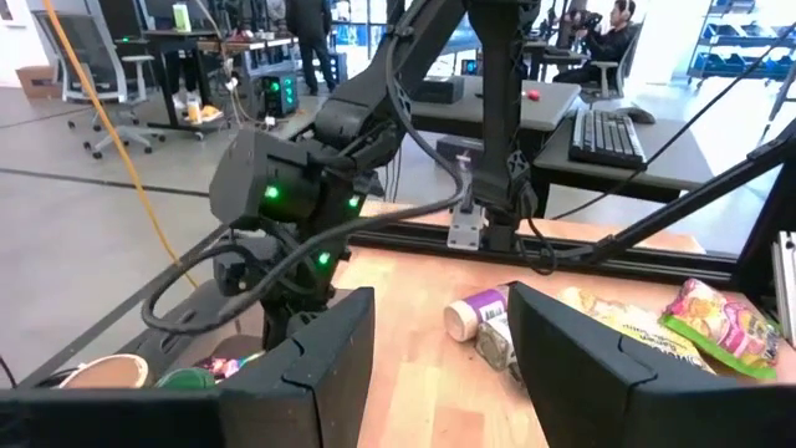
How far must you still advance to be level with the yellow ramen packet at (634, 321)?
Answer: 0.29 metres
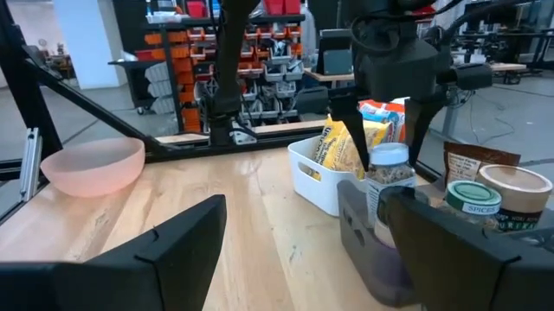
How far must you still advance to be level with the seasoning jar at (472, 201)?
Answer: 0.13 metres
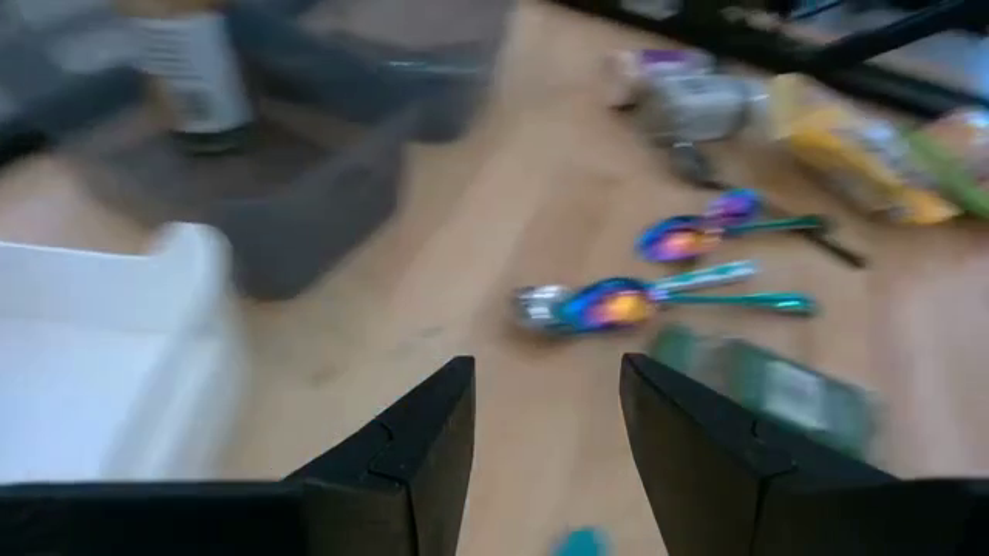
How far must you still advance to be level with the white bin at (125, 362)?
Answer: 0.11 metres
